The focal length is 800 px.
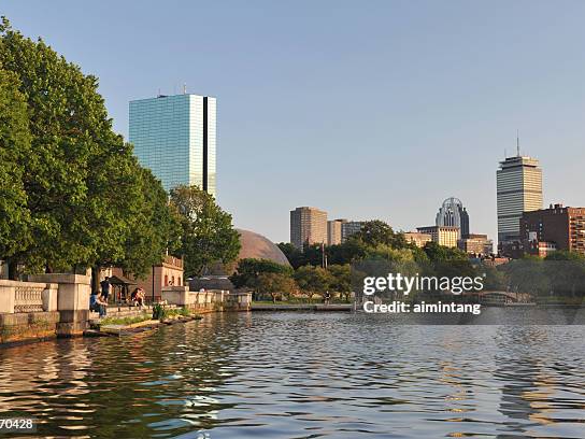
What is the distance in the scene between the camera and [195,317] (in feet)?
249

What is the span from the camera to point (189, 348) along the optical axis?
34307 mm

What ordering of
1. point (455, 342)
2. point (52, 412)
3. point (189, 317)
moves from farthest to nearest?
1. point (189, 317)
2. point (455, 342)
3. point (52, 412)

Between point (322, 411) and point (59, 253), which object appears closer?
point (322, 411)

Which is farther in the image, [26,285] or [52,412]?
[26,285]

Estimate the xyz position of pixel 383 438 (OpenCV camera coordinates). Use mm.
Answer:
(1433, 3452, 12635)

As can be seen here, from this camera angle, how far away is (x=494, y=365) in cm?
2665

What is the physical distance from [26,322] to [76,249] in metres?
13.6

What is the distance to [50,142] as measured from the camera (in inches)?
1812

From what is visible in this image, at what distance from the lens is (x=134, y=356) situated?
28.5 metres

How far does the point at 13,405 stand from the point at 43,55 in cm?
3841

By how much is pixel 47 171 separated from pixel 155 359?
20657 mm

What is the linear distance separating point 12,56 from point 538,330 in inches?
1515

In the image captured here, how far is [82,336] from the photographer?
40.4m

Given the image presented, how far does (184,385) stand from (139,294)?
2018 inches

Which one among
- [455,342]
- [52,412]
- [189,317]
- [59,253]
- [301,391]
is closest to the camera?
[52,412]

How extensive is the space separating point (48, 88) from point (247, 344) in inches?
855

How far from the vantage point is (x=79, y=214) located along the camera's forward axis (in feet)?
152

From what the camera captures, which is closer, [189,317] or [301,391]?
[301,391]

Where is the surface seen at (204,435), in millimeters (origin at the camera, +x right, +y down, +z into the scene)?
(-1405, 3456, 12834)

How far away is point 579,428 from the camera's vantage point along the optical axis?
45.4ft

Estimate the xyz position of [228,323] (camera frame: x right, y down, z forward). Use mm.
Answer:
(-5373, 8716, 67243)

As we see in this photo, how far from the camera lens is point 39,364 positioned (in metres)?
24.5
